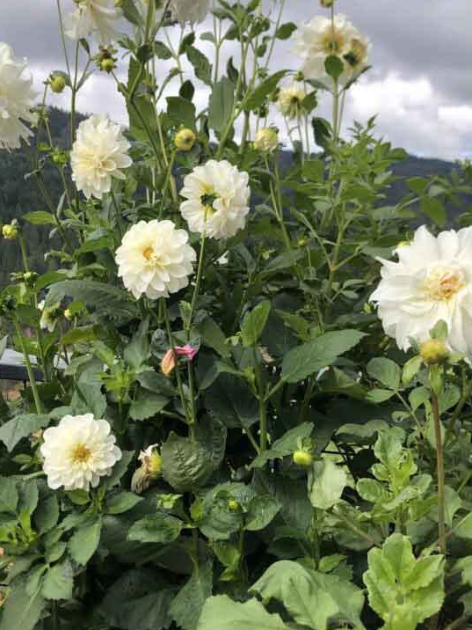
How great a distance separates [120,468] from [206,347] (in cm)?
20

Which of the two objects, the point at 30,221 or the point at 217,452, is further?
the point at 30,221

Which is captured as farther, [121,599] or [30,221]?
[30,221]

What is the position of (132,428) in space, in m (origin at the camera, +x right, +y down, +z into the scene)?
(-0.15, 0.16, 0.94)

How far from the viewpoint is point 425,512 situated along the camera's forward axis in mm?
648

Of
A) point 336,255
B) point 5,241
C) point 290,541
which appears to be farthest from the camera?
point 5,241

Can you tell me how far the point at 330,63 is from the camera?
101cm

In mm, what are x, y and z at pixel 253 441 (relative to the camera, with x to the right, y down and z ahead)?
(21, 157, 825)

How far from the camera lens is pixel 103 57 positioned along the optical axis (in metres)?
0.99

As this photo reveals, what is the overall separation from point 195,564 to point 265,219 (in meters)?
0.49

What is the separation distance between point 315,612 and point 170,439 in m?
0.35

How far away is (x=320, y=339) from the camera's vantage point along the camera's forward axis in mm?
827

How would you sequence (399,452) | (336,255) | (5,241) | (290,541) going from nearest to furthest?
(399,452), (290,541), (336,255), (5,241)

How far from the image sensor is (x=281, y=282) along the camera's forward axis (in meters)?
1.04

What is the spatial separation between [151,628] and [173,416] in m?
0.26

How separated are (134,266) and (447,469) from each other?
0.45 m

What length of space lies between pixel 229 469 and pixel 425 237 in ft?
1.54

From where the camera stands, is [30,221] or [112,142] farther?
[30,221]

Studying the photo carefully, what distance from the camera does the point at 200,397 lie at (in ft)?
2.98

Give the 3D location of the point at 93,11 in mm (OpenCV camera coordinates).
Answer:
(-208, -444, 943)

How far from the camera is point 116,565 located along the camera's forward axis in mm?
908

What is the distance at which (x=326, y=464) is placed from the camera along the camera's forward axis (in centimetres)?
66

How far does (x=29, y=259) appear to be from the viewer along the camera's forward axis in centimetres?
110
